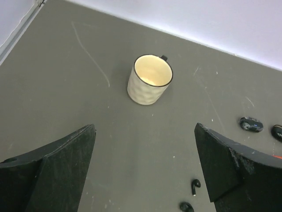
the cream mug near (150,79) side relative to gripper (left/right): Right
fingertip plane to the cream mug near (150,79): 24.3 cm
